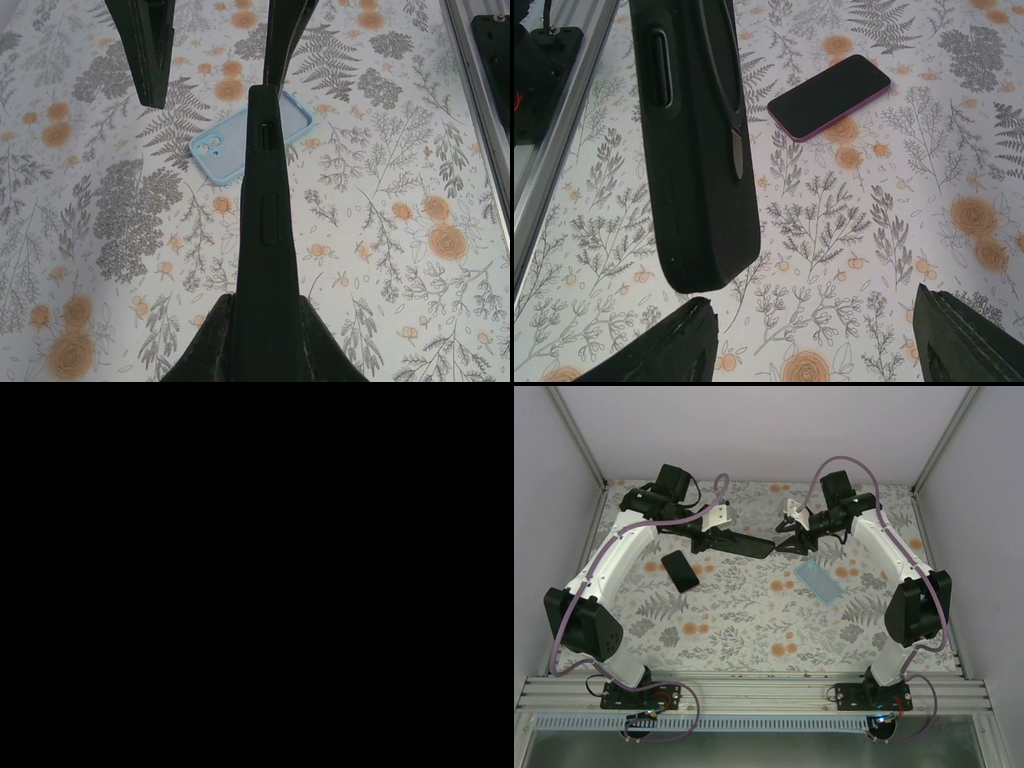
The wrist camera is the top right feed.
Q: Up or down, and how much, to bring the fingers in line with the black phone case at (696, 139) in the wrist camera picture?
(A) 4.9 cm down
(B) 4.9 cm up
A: (B) 4.9 cm up
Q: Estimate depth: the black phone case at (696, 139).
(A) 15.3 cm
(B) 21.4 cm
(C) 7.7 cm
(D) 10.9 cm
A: (C) 7.7 cm
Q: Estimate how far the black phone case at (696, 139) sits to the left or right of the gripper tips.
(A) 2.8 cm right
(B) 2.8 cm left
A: (B) 2.8 cm left
